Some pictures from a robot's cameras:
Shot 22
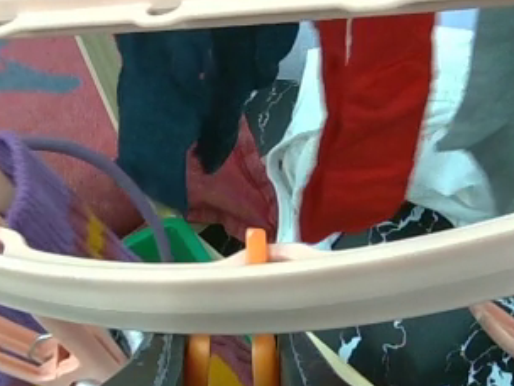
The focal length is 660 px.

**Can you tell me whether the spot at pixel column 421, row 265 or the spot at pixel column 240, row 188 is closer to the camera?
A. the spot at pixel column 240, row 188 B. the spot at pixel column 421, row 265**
B

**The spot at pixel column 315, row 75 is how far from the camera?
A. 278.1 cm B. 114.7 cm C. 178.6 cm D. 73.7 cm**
D

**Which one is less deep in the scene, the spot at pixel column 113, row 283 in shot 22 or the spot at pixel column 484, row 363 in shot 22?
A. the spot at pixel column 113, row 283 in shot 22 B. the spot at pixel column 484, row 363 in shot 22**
A

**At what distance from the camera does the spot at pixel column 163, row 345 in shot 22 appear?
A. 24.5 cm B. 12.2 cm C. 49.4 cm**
B

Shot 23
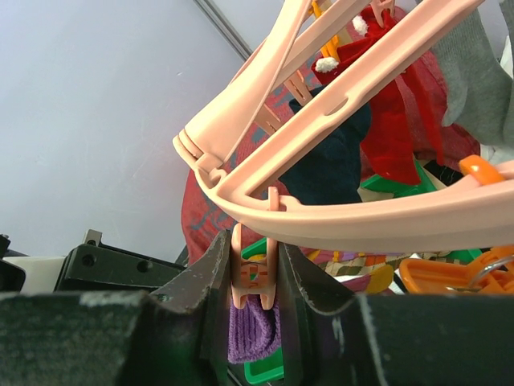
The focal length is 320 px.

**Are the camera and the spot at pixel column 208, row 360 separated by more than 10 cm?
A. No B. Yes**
A

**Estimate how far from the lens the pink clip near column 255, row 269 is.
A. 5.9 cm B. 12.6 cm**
B

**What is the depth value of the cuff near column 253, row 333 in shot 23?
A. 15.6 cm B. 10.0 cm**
A

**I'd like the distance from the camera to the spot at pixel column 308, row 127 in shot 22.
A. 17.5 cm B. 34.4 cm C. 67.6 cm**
C

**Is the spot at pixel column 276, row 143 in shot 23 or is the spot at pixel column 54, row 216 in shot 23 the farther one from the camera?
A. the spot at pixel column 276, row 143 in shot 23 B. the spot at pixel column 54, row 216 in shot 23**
B

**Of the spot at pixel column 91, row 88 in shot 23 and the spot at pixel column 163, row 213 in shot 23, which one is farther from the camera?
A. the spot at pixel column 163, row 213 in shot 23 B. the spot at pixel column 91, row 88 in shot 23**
A

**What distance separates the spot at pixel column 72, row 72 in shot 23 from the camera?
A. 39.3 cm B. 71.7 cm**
B

